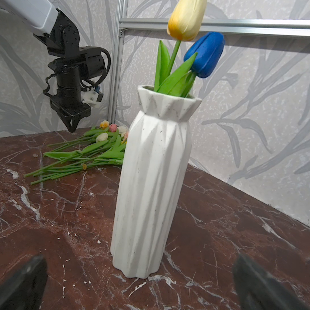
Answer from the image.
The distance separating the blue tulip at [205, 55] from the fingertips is 0.187 metres.
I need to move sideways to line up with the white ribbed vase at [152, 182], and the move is 0.019 metres right.
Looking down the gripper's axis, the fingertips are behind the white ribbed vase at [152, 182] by 0.117 metres.
